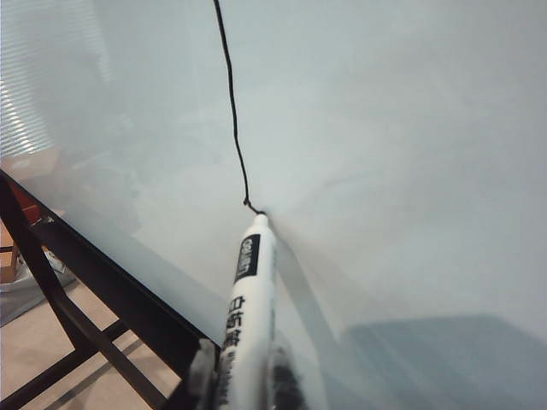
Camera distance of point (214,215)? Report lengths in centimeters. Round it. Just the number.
24

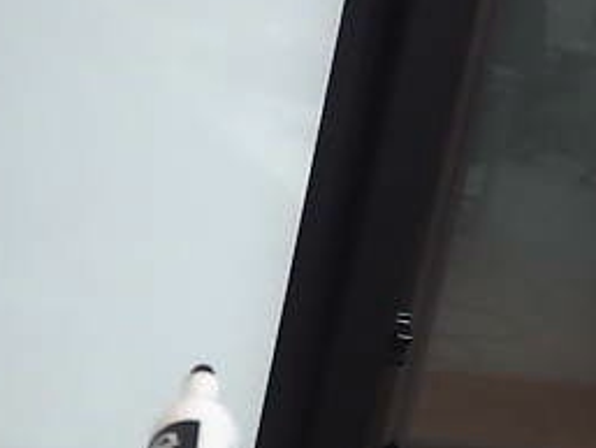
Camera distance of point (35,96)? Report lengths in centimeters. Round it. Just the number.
33

